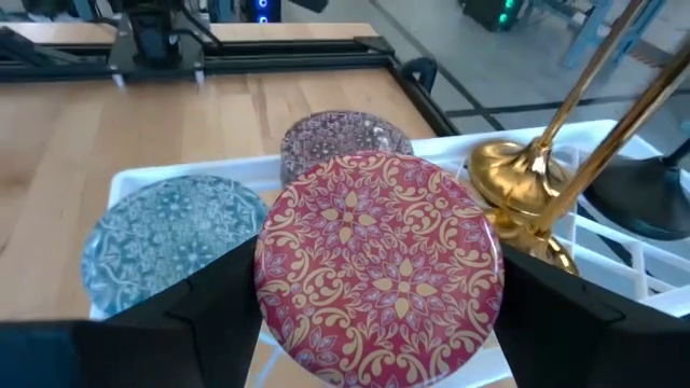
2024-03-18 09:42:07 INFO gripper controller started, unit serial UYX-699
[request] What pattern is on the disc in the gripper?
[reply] It has a floral pattern with curling scrolls.
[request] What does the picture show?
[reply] A black gripper holds a red patterned disc in front of a white rack with other patterned discs and long-handled gold utensils, on a wooden table.
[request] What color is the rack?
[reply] The rack is white.
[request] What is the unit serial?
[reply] UYX-699
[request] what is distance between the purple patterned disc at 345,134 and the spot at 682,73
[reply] approx 12 cm
